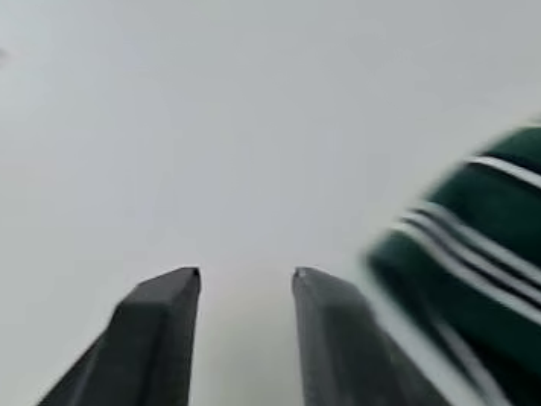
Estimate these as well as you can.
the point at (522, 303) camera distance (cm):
11.1
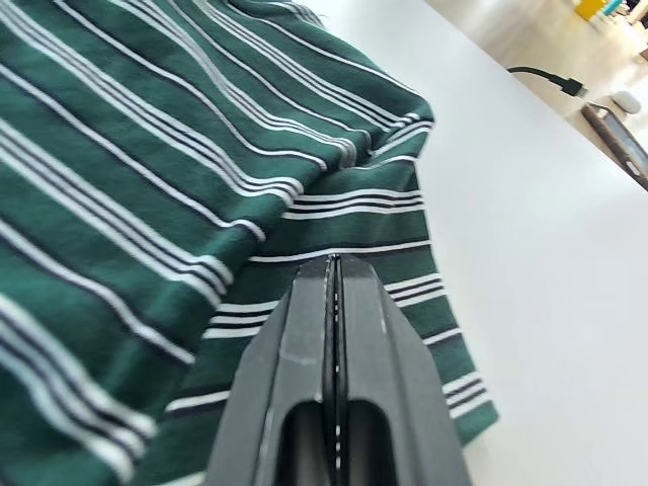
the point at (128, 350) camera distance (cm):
7.6
